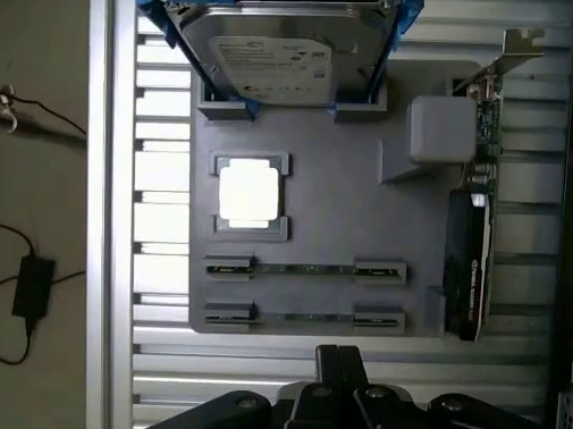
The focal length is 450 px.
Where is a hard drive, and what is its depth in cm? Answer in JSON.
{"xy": [287, 36], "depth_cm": 20.8}
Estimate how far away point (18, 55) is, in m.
1.203
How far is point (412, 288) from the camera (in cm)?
33.4
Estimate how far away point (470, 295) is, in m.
0.262
